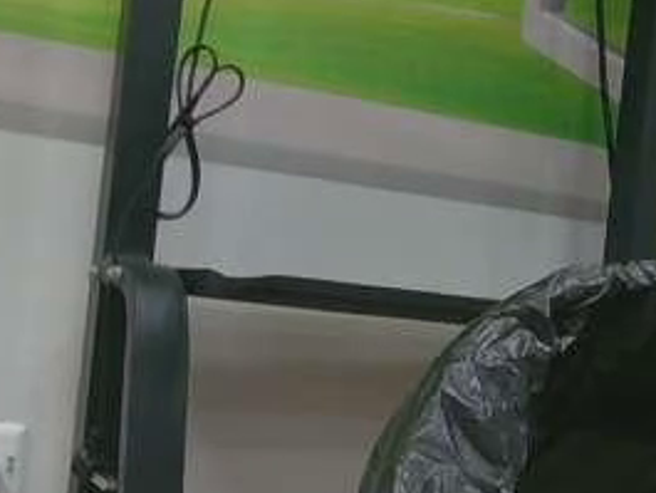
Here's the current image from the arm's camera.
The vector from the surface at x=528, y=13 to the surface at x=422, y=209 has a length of 0.251 m.
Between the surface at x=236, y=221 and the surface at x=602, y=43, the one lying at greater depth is the surface at x=602, y=43.
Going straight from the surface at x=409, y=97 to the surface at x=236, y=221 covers 0.227 m.
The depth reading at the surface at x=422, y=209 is 1.024 m.
